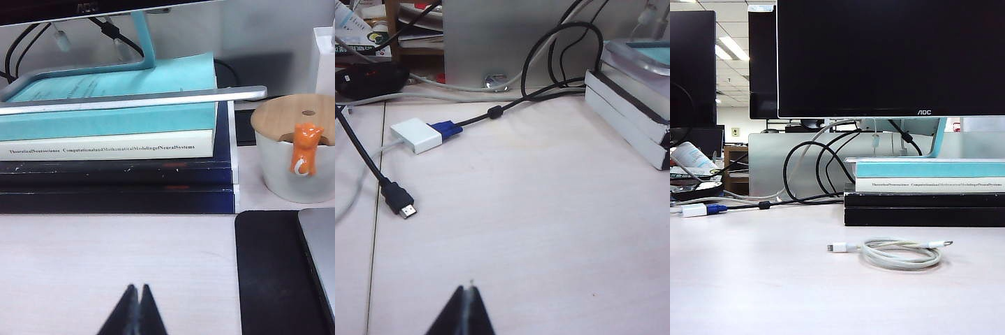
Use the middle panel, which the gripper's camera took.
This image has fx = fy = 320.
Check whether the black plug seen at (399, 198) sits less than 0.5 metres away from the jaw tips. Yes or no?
Yes
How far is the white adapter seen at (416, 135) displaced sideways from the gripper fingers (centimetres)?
Left: 9.4 centimetres
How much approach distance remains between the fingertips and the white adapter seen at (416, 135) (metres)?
0.296 metres
